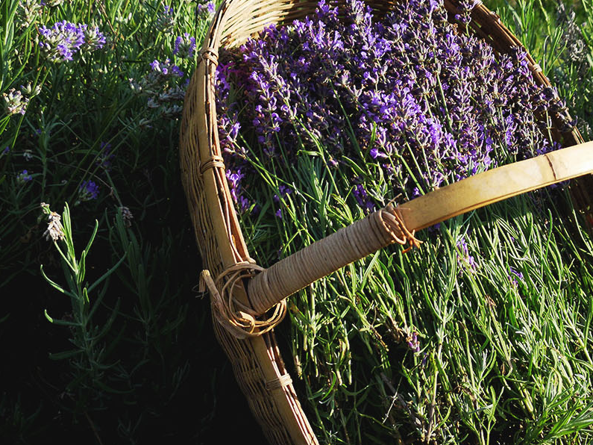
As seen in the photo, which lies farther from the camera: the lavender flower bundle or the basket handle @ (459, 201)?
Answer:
the lavender flower bundle
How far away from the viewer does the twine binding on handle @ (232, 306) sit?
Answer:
around 67.0 cm
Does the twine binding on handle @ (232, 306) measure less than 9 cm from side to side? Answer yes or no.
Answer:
yes
